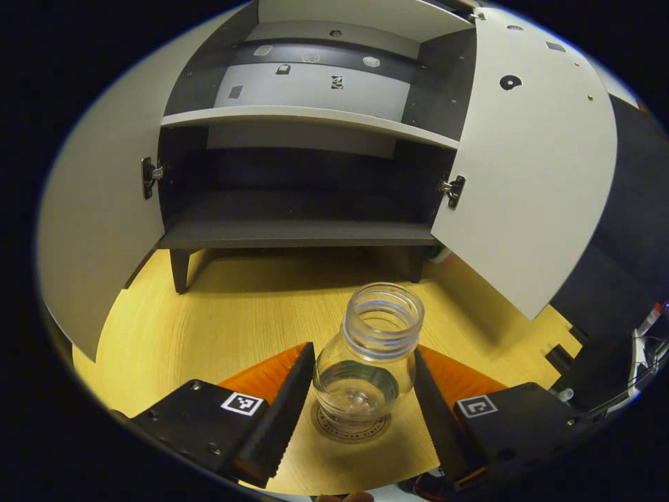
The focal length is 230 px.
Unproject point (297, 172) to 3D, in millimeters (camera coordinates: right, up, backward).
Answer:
(-90, 203, -479)

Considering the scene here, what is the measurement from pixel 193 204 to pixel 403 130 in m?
0.38

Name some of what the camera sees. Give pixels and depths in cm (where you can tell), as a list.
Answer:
- bottle [368,363]
- cabinet [310,175]: 48.7 cm
- round coaster [351,426]
- table [233,314]: 29.3 cm

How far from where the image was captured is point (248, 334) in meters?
0.27

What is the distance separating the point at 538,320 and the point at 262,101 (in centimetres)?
83.4

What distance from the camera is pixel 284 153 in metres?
0.45

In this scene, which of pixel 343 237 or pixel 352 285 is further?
pixel 352 285

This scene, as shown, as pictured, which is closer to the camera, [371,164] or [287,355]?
[287,355]

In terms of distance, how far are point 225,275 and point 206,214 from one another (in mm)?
125

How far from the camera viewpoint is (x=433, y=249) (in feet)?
1.33

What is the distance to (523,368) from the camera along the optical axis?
0.21 metres

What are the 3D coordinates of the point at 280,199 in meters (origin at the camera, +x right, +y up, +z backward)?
(-0.103, 0.108, -0.400)

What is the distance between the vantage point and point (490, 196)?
0.22m

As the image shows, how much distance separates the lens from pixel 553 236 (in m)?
0.14

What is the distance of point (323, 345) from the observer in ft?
0.87

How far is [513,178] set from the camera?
18.7 centimetres

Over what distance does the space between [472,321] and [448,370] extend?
0.28 meters

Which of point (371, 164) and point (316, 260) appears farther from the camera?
point (371, 164)
